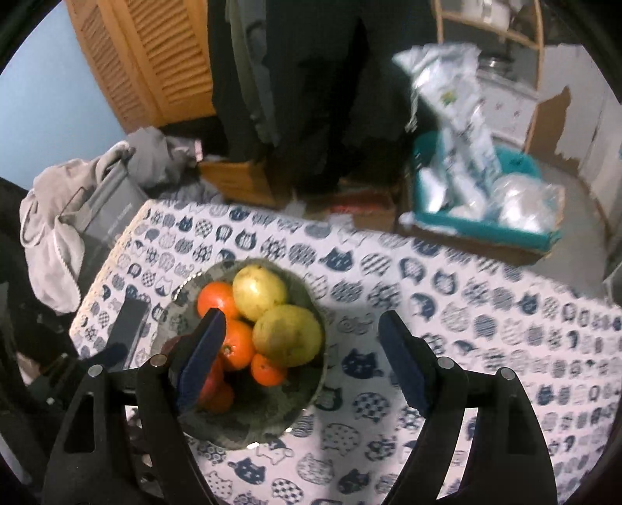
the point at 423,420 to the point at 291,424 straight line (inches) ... 6.0
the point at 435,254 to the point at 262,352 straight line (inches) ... 9.8
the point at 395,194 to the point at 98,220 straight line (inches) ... 31.9
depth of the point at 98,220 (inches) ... 16.2
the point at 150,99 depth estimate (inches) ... 23.2
